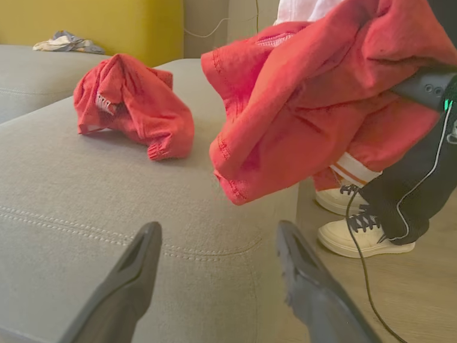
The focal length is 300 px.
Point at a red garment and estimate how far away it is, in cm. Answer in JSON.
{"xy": [126, 101], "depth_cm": 37.7}
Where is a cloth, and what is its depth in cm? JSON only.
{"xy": [65, 42], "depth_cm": 105.2}
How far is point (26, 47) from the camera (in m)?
1.068
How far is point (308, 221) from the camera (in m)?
0.955
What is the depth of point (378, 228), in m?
0.807
